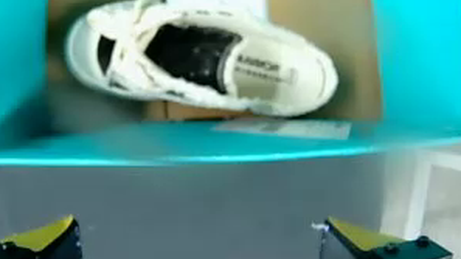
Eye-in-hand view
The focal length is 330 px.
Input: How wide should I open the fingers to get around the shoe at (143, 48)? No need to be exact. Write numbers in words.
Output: Eighty millimetres
